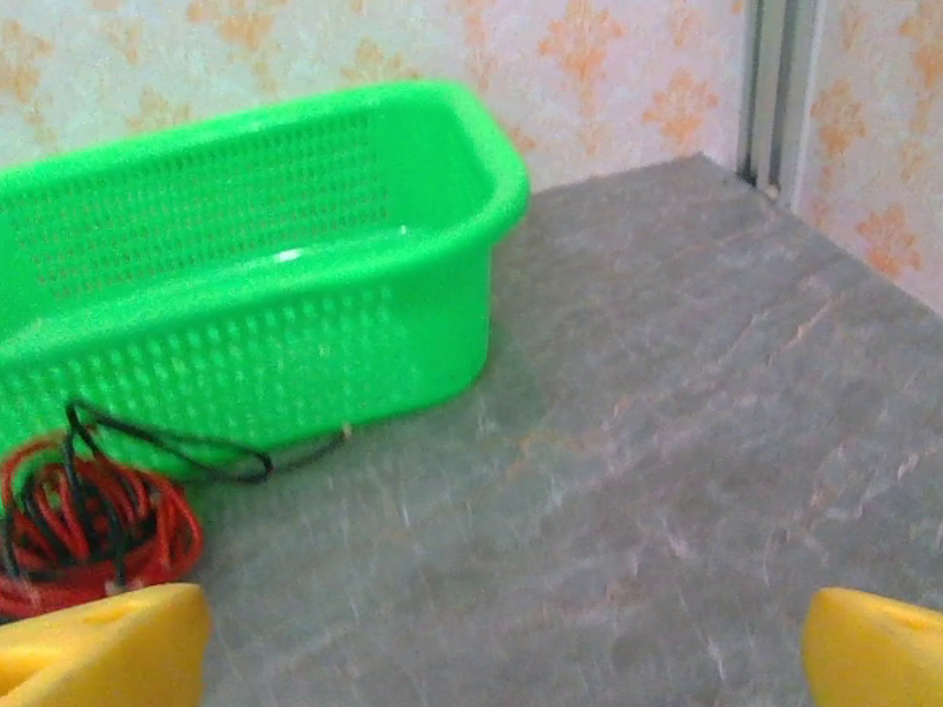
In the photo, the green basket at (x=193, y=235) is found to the left of the gripper.
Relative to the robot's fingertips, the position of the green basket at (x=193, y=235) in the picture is higher.
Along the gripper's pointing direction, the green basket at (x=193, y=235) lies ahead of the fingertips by 362 millimeters.
